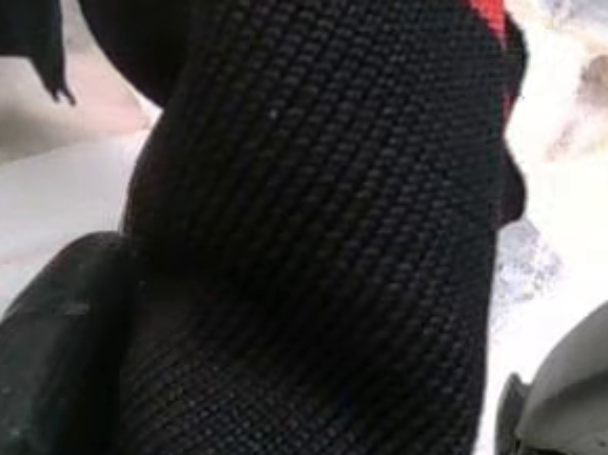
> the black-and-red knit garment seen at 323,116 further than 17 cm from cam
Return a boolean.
False
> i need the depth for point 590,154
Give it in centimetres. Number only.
96.3
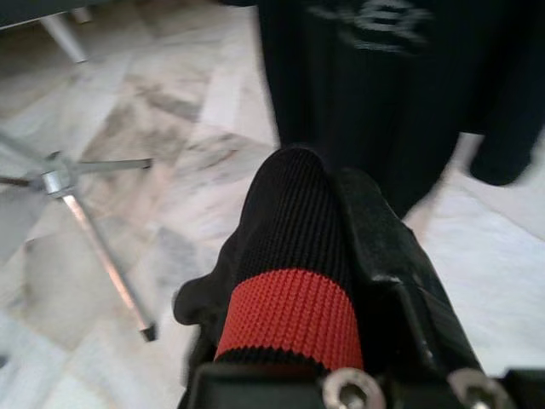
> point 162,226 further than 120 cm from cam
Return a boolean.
False
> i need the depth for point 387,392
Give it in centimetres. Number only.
5.8
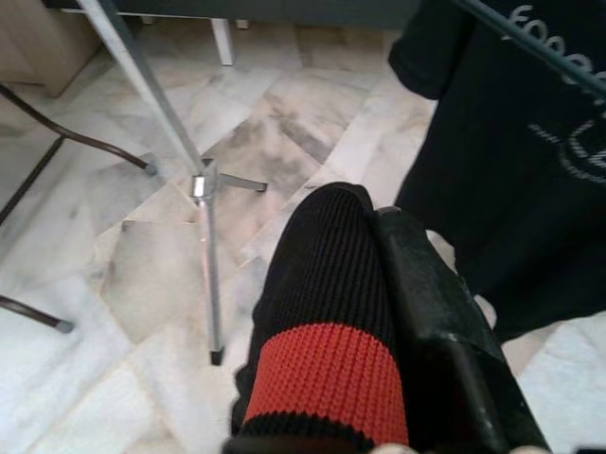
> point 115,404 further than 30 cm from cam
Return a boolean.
True
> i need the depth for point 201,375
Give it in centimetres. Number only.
79.7
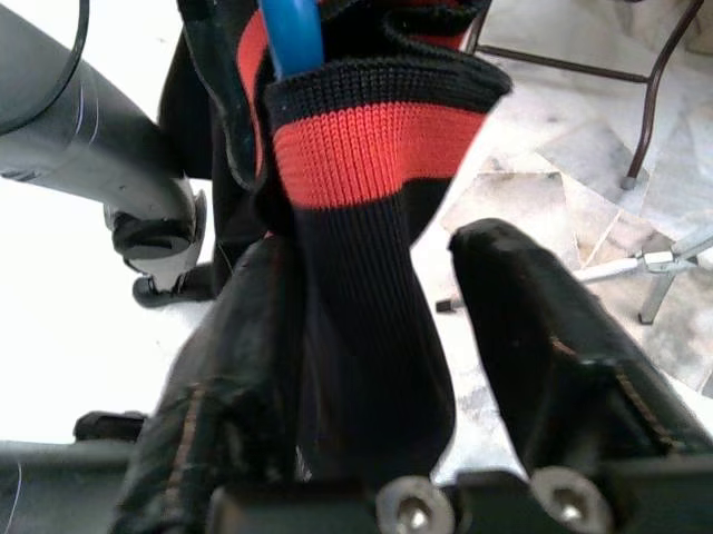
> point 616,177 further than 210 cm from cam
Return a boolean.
False
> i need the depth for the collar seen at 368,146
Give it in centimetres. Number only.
7.0
